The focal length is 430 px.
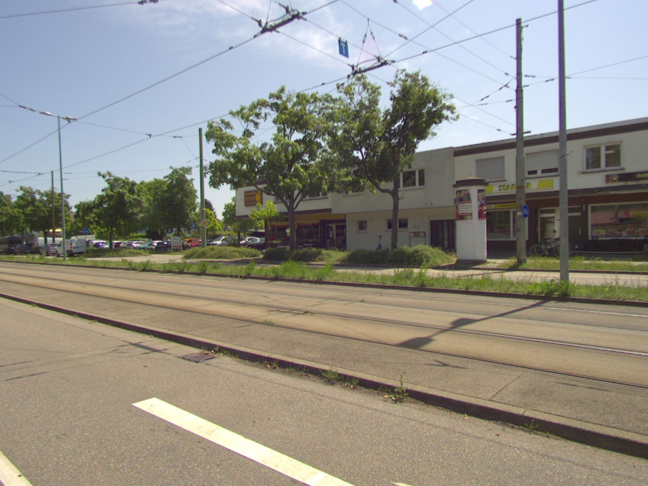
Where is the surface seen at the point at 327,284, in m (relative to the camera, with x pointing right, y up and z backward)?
(0.10, -1.25, -13.26)

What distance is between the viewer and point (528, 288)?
10.4 meters

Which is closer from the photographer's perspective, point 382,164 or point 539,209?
point 382,164

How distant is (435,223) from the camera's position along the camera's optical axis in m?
32.1

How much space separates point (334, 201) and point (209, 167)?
34.7 ft

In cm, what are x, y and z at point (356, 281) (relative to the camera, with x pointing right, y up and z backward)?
(98, -114, -1325)

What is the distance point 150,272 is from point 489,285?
1511cm

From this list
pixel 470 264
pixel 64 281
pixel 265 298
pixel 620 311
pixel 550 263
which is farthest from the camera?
pixel 470 264

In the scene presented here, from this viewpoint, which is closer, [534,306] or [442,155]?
[534,306]

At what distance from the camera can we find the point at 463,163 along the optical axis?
28.4 metres

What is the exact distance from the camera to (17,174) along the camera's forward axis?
23865mm

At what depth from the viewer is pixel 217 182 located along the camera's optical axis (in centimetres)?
2758

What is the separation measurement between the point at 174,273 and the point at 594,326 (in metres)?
15.9

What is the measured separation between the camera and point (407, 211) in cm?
3288

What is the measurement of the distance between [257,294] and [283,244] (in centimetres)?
2420

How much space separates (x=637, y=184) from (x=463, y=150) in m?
9.29

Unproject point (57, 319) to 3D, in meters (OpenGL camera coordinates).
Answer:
(-5.72, -1.59, -8.86)

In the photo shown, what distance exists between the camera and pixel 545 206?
27417 millimetres

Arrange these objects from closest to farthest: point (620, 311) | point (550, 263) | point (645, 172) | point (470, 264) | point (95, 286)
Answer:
point (620, 311) → point (95, 286) → point (550, 263) → point (470, 264) → point (645, 172)

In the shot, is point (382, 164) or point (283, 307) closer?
point (283, 307)

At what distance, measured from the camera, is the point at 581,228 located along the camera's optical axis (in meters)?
26.4

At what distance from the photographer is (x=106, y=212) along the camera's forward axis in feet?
144

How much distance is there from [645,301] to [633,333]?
9.26 ft
